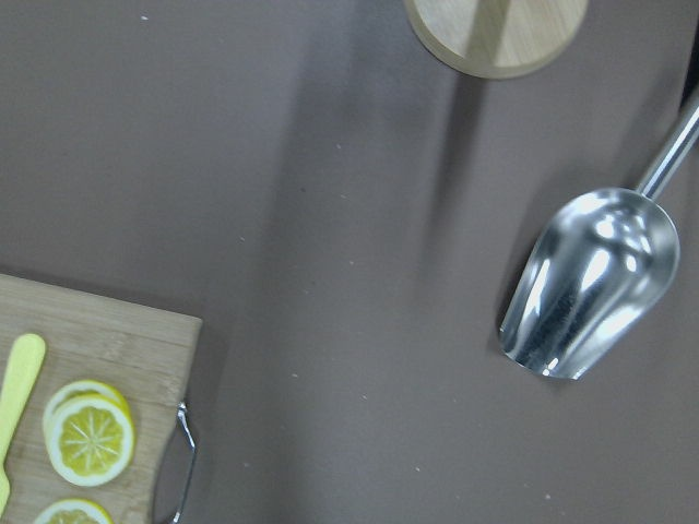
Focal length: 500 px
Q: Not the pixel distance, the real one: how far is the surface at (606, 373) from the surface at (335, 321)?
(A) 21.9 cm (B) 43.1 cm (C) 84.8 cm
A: A
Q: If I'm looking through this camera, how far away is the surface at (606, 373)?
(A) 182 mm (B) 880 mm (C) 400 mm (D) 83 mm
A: C
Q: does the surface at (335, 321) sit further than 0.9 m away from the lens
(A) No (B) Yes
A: A
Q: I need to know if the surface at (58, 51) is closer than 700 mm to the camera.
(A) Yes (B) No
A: A
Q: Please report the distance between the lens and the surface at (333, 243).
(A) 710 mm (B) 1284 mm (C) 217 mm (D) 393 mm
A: D
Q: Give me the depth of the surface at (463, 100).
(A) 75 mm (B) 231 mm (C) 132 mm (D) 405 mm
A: D
